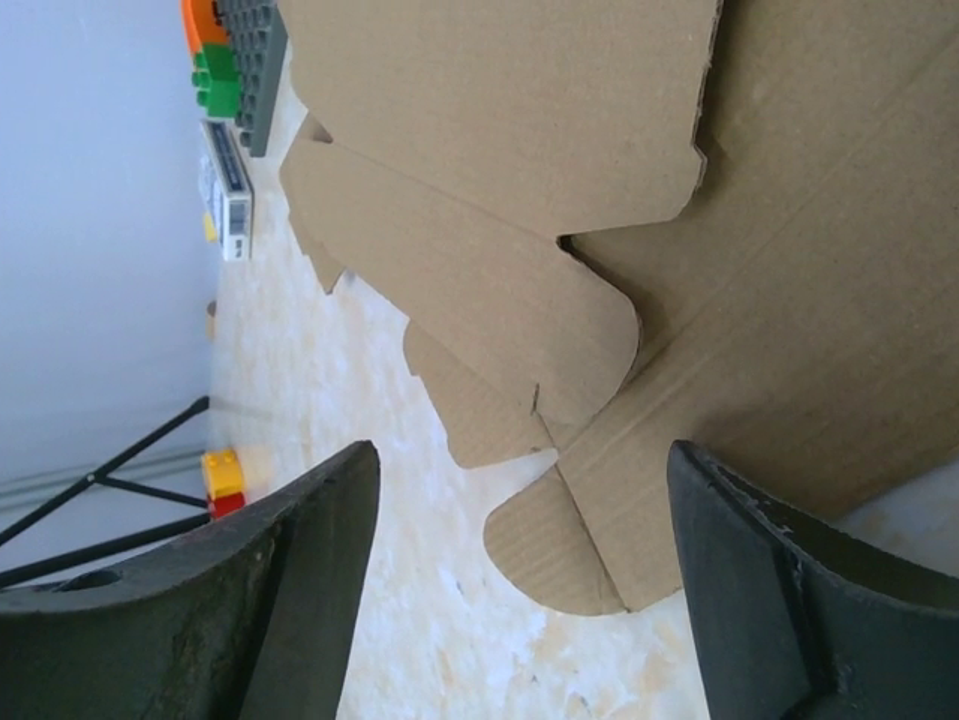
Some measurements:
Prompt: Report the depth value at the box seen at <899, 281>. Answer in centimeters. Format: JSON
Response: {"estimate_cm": 10.5}

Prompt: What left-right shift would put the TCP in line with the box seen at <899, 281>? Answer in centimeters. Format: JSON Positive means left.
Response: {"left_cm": -6.2}

